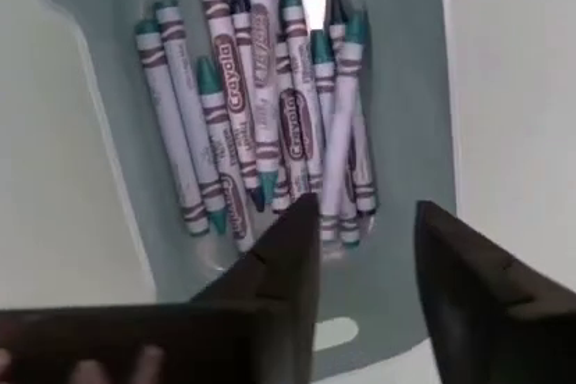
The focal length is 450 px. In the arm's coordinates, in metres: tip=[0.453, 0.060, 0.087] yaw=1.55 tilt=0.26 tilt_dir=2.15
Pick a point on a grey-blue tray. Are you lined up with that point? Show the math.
Grey-blue tray: pixel (413, 73)
Going straight down, the gripper lands at: (317, 152)
Gap right in the image: about 0.027 m
Gap up in the image: about 0.033 m
Image right, in the arm's axes = (cos(yaw), sin(yaw)) = (cos(1.55), sin(1.55)) = (0.021, 1.000)
Image up, in the arm's axes = (-sin(yaw), cos(yaw)) = (-1.000, 0.021)
Move = gap right * image right + gap up * image up = 0.027 * (0.021, 1.000) + 0.033 * (-1.000, 0.021) = (-0.032, 0.028) m
Goal = tip + move = (0.453, 0.060) + (-0.032, 0.028) = (0.421, 0.088) m
Length of the move = sqrt((-0.032)^2 + 0.028^2) = 0.043 m
Lined up (within 0.02 m)? 0.043 >= 0.02, so no
